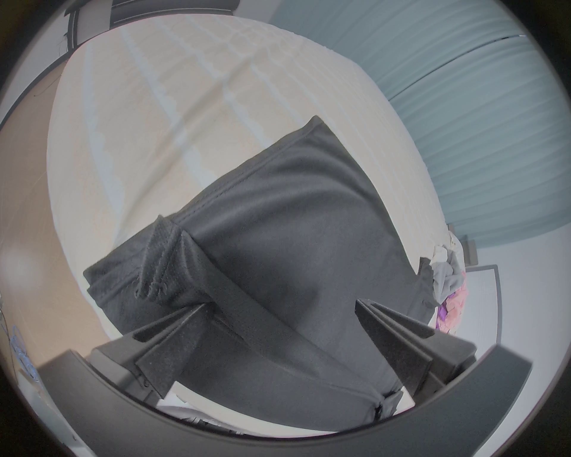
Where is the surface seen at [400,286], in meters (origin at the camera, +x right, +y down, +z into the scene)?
(0.214, 0.107, 0.234)

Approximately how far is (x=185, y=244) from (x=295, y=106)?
22.8cm

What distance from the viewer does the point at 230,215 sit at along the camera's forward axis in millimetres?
118

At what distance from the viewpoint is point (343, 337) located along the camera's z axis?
151 mm

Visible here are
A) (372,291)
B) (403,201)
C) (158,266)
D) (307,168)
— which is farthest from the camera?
(403,201)

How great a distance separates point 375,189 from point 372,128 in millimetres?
230

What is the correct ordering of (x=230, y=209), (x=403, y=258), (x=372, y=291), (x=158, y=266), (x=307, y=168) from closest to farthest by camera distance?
(x=158, y=266) < (x=230, y=209) < (x=307, y=168) < (x=372, y=291) < (x=403, y=258)

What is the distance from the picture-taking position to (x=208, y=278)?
9.2 cm

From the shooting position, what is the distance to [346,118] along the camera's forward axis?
25.9cm

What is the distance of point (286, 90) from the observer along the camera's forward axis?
7.49 inches

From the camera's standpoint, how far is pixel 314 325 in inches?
5.35

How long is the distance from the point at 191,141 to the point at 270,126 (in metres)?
0.09

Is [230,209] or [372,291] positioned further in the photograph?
[372,291]

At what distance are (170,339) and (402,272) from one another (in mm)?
339

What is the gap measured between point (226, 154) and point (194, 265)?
100 millimetres

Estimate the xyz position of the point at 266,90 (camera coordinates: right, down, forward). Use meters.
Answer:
(-0.025, -0.193, 0.170)

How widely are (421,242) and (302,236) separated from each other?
0.43 metres

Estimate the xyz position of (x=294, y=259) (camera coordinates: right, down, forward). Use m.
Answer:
(0.009, 0.028, 0.136)

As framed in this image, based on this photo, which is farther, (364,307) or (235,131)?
(235,131)

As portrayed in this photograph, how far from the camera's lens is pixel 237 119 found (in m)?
0.14

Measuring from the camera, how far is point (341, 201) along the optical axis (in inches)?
7.09

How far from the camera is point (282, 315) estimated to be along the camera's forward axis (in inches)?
4.82

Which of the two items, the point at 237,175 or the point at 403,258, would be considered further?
the point at 403,258
